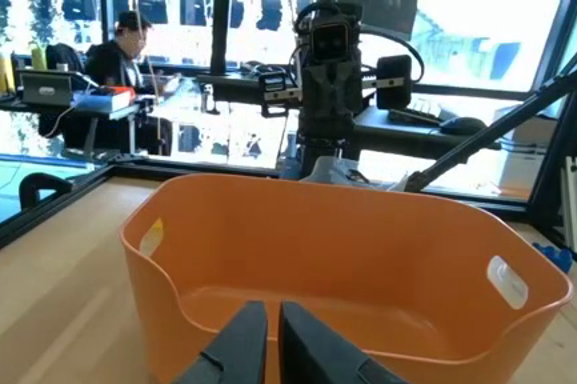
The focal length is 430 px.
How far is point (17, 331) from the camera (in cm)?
38.8
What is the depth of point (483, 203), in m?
0.735
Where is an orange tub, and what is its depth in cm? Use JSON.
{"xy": [332, 288], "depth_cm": 42.7}
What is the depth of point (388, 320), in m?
0.412
